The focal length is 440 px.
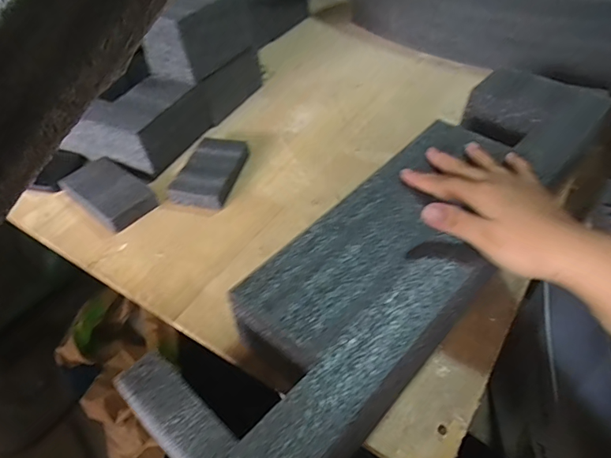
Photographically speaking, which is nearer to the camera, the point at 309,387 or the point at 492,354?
the point at 309,387

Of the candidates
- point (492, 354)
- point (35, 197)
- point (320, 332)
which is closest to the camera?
point (320, 332)

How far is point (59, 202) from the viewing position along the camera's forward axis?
600 millimetres

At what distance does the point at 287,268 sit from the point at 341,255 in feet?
0.174

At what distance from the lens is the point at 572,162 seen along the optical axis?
566 millimetres

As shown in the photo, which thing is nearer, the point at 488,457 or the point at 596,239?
the point at 596,239

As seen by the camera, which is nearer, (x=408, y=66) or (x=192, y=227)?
(x=192, y=227)

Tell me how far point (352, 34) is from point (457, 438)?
83.0cm

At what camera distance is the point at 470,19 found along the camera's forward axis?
2.729ft

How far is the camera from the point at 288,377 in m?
0.411

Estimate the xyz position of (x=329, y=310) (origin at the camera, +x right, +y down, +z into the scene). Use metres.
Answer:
(0.019, 0.069, 0.364)

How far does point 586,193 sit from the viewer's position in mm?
1152

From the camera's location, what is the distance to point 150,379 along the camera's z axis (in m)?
0.316

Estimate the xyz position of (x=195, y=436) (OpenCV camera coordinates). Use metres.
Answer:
(-0.075, 0.141, 0.286)

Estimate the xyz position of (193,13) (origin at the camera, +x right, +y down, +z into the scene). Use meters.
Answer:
(-0.150, -0.285, 0.604)

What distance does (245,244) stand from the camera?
53.7 centimetres

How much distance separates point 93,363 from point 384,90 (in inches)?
32.45

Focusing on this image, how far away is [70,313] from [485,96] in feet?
3.559

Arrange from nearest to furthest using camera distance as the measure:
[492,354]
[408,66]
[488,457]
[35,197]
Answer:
[492,354]
[488,457]
[35,197]
[408,66]

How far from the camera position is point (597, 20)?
0.718 metres

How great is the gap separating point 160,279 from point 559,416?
0.699m

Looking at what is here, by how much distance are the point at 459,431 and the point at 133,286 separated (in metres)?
0.368

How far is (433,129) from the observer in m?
0.544
